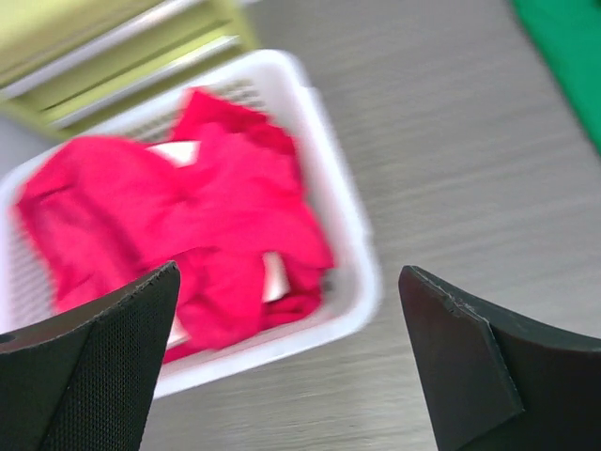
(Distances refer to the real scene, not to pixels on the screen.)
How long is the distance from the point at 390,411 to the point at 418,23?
418 mm

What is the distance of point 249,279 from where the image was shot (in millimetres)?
317

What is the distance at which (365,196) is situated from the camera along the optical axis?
0.387 m

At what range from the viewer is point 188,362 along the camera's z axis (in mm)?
311

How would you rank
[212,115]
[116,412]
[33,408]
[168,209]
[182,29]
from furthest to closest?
[182,29] > [212,115] > [168,209] > [116,412] > [33,408]

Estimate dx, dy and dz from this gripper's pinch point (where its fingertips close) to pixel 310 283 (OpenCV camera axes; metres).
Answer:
(0.012, 0.033, 0.190)

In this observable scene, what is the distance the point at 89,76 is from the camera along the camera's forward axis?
0.396 metres

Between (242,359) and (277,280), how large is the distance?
8.3 centimetres

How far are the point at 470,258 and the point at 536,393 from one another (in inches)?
11.76

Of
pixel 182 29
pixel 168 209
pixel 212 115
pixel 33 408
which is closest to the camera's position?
pixel 33 408

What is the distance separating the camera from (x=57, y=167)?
374mm

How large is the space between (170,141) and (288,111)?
0.123 meters

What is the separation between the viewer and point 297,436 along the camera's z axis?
34.1 cm

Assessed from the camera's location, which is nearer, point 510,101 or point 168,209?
point 168,209

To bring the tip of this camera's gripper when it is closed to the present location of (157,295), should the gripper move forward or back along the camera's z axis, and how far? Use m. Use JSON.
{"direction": "back", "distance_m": 0.025}

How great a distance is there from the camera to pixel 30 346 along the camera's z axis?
0.225 ft

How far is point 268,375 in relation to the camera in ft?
1.192

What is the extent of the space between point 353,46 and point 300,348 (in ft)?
1.184

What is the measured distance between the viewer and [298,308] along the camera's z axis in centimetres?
32.2

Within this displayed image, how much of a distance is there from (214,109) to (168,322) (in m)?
0.262

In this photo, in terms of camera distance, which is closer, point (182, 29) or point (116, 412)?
point (116, 412)

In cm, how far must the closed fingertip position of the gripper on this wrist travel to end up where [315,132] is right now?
17.5

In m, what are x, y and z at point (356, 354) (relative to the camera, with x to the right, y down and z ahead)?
(0.052, 0.120, 0.347)

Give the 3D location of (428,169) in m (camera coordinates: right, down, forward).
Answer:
(0.130, -0.059, 0.377)

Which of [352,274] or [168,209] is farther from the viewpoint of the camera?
[168,209]

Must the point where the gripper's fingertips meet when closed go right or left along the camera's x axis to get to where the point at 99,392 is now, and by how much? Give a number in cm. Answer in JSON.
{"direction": "left", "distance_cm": 4.5}

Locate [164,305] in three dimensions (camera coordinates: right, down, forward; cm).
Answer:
(-4.9, 2.8, 13.2)
